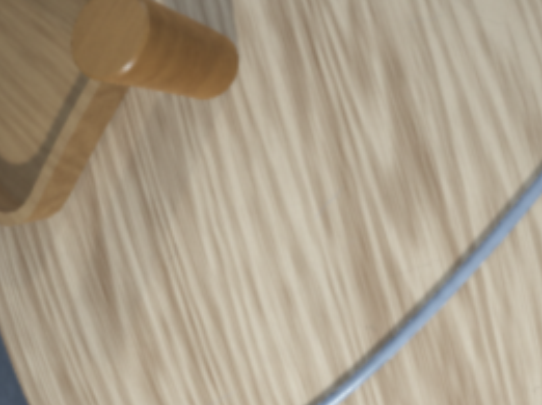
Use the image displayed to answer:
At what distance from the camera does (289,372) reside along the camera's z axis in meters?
0.211

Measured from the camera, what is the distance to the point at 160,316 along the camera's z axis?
22.8 centimetres

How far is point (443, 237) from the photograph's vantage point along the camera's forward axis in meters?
0.188

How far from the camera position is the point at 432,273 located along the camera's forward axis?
190 millimetres
